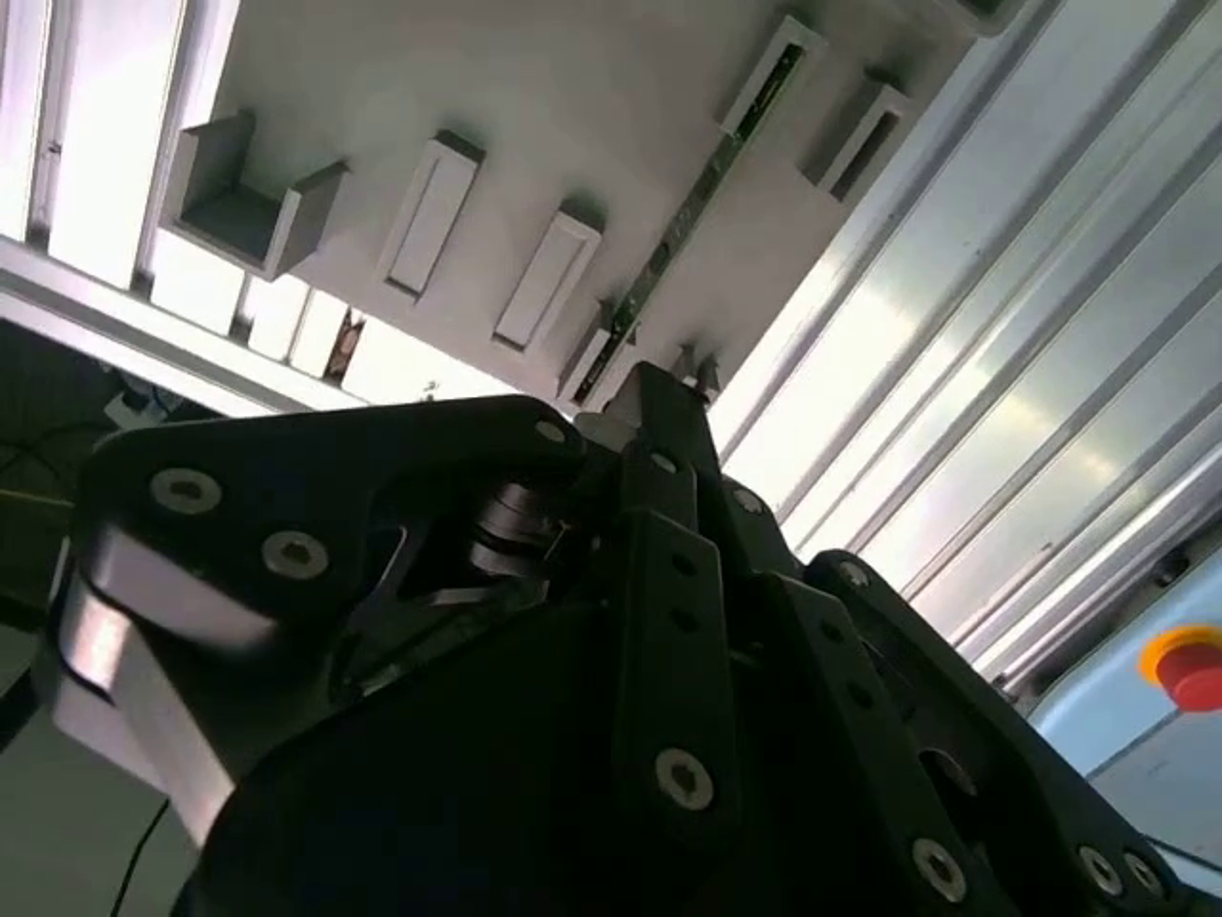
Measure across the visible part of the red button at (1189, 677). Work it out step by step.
Physical size ~ 2.7 cm
Endpoints: (1189, 644), (1189, 711)
Apparent size = 711 - 644 = 67 px
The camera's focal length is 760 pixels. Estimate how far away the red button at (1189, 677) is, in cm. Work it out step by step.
Depth = focal length * physical size / apparent size = 760 * 2.7 / 67 = 30.6 cm
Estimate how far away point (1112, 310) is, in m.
0.285
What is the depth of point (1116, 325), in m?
0.288
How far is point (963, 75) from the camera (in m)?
0.246
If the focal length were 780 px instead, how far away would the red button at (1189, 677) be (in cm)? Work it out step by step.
Depth = focal length * physical size / apparent size = 780 * 2.7 / 67 = 31.4 cm
